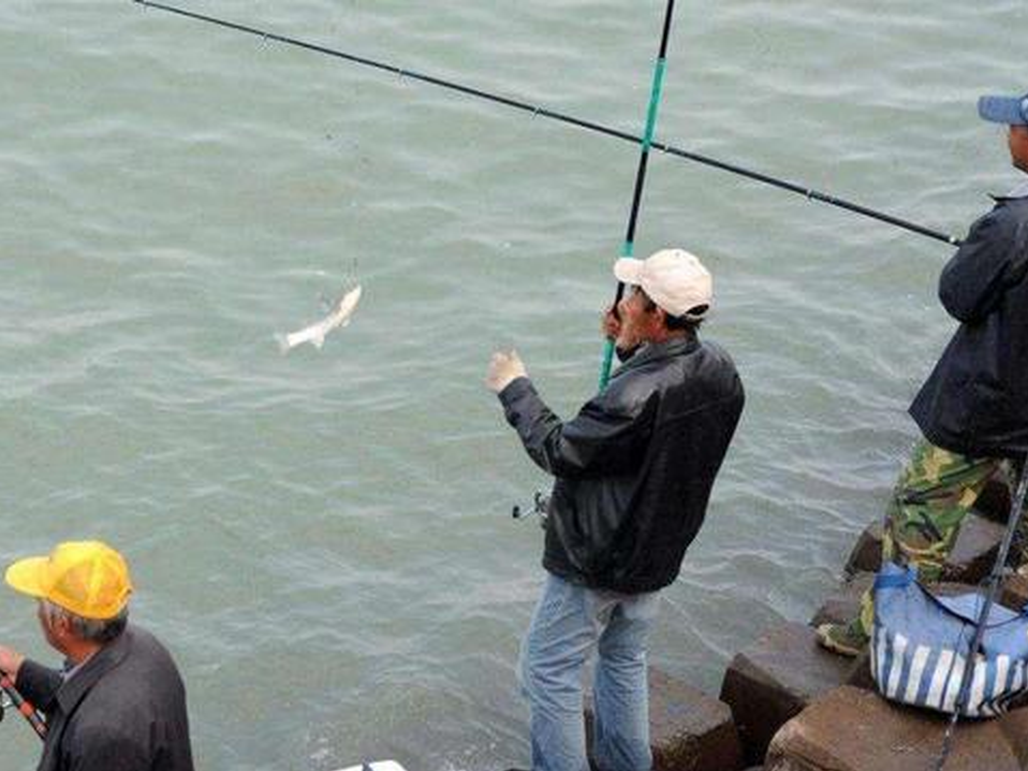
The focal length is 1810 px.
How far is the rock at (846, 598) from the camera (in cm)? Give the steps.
Edges: (874, 570), (825, 623)
Physical span ~ 28.9 cm
Span in the image = sqrt((874 - 825)**2 + (623 - 570)**2) = 72 px
Depth = focal length * physical span / span in the image = 1810 * 28.9 / 72 = 726.5 cm
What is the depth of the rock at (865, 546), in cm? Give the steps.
Edges: (879, 520), (850, 579)
Physical span ~ 28.4 cm
Span in the image = sqrt((879 - 850)**2 + (579 - 520)**2) = 66 px
Depth = focal length * physical span / span in the image = 1810 * 28.4 / 66 = 778.8 cm
